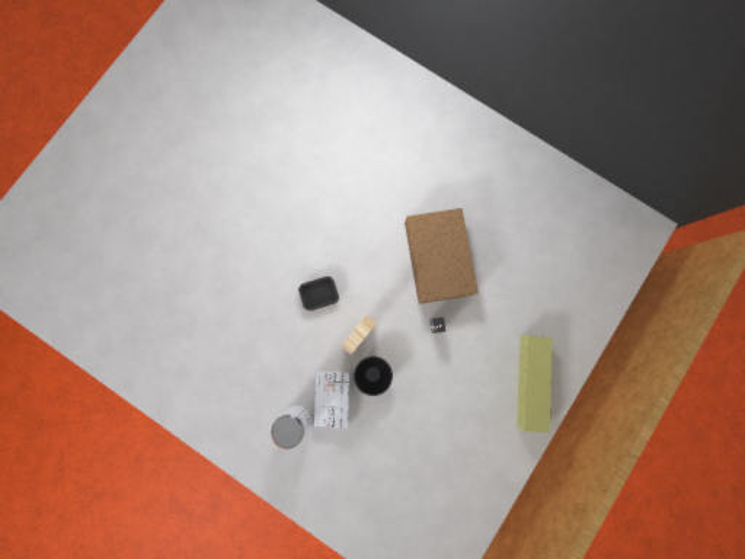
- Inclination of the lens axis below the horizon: 82°
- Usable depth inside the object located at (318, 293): 1.4 cm
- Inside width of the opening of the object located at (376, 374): 8.0 cm
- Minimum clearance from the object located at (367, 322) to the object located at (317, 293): 7.7 cm
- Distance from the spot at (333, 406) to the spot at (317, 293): 25.9 cm
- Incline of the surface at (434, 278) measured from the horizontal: 0°
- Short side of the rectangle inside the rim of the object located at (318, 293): 5.2 cm
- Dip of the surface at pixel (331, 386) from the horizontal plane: 0°
